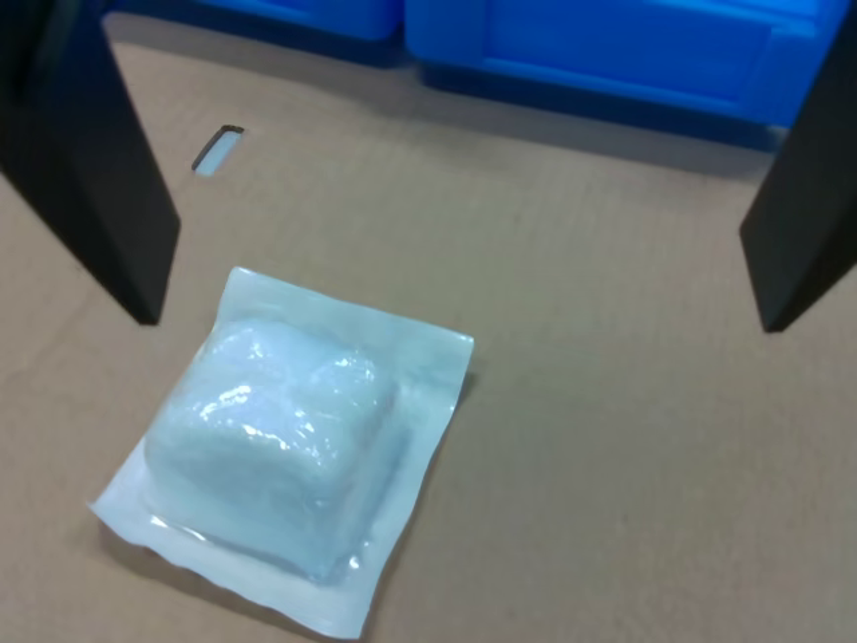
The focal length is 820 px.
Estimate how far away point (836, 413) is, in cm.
23.2
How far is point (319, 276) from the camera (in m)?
0.26
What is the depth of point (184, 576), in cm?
19.2
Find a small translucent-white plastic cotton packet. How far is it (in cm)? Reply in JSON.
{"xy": [272, 478], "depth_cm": 18.2}
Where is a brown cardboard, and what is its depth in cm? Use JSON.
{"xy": [644, 476], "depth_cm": 21.6}
